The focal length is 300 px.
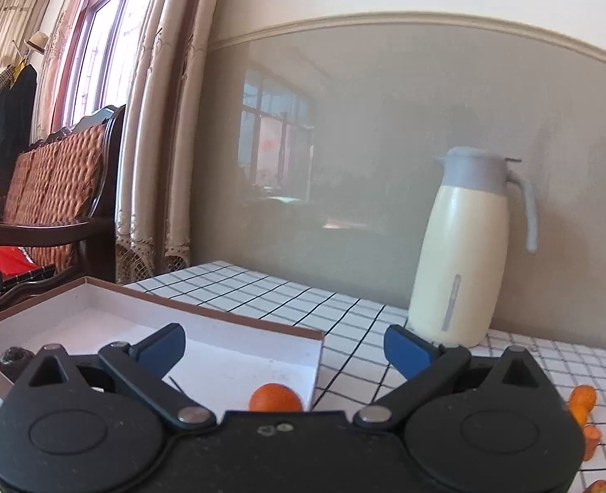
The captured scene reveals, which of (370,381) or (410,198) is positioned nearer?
(370,381)

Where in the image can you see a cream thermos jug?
(460,258)

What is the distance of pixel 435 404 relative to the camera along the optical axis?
2.24 inches

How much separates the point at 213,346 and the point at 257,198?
39.0 centimetres

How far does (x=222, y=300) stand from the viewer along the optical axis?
1.532 feet

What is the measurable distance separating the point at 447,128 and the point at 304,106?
0.284m

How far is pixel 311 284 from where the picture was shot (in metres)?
0.614

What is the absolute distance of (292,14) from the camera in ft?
1.856

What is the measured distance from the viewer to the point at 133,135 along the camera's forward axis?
601mm

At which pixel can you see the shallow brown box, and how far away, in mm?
(252,325), 316 mm

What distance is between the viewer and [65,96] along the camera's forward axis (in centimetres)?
133.0

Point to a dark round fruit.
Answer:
(13, 358)

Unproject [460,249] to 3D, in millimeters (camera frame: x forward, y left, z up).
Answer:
(363, -204, -3)

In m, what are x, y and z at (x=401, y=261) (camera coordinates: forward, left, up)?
(0.530, -0.175, -0.026)

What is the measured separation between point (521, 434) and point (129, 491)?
73mm

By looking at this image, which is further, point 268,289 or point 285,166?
point 285,166

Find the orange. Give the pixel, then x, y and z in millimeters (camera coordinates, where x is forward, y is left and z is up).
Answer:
(275, 398), at (199, 18, -107)

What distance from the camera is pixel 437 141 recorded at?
1.566 ft

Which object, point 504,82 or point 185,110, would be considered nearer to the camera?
point 504,82

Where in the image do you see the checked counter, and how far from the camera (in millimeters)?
[355, 325], 438 millimeters

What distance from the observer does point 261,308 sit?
457 mm

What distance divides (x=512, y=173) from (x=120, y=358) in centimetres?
45.9
